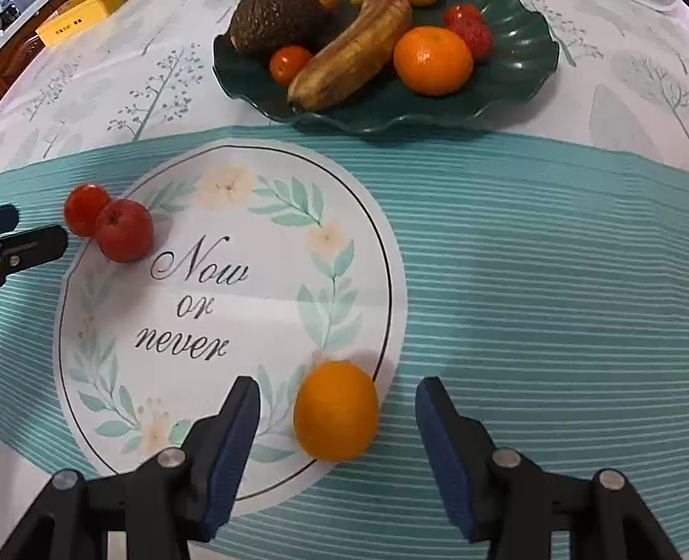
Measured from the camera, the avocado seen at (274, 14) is 18.9 cm away.
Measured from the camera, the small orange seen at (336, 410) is 11.9 cm away.
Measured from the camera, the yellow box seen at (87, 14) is 37.8 cm away.
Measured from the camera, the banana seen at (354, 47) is 17.6 cm away.
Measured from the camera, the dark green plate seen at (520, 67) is 19.0 cm away.
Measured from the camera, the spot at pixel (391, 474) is 13.2 cm away.
